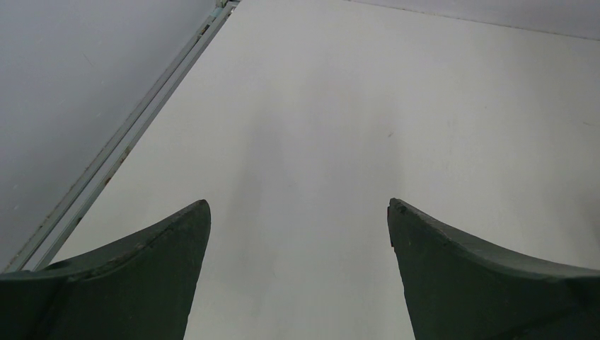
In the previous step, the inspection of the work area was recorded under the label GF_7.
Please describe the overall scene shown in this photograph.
The photograph shows a largely bare, pale surface with a long, straight metallic strip along its left side and plain greyish areas beyond its edges. Two dark gripper fingers extend into view from the lower left and lower right. No separate objects are plainly visible on the open surface.
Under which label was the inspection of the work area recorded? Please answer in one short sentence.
The inspection was recorded under the label GF_7.
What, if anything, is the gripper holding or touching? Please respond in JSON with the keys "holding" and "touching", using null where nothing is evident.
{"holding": null, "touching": null}
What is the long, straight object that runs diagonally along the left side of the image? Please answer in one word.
Rail
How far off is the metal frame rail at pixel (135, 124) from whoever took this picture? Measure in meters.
I'd estimate 0.343 metres.
